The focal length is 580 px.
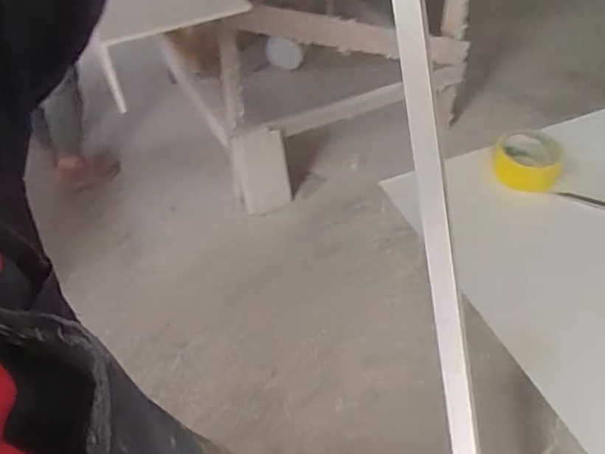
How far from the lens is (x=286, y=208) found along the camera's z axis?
215.9cm

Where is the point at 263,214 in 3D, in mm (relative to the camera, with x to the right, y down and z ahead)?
(-149, -46, 2184)

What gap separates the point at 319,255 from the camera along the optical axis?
202.5 cm

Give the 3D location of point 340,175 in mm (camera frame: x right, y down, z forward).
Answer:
(156, -211, 2376)

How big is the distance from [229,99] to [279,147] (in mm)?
246

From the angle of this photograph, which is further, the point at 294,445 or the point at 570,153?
the point at 294,445

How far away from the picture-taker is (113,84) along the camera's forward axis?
55.36 inches

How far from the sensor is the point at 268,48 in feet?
9.192

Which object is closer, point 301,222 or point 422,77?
point 422,77

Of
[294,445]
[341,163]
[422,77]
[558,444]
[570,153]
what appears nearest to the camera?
[422,77]

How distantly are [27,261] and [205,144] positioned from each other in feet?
7.607

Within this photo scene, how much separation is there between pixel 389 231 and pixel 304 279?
36.1 centimetres

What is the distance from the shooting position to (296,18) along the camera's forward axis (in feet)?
5.945

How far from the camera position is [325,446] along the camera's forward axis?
150.9cm

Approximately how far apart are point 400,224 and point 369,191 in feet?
0.648

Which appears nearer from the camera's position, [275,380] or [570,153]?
[570,153]

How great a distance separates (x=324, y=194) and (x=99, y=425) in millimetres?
2001

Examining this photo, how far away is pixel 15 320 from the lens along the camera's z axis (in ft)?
0.872

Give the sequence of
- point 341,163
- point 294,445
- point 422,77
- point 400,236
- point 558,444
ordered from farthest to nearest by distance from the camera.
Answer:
point 341,163, point 400,236, point 294,445, point 558,444, point 422,77

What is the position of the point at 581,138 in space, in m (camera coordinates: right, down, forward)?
(0.461, -0.147, 0.954)

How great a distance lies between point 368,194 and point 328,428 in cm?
92.9

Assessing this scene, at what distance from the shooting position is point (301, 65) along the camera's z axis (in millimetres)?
2824

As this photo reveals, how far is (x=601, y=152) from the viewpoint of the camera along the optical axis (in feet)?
3.058
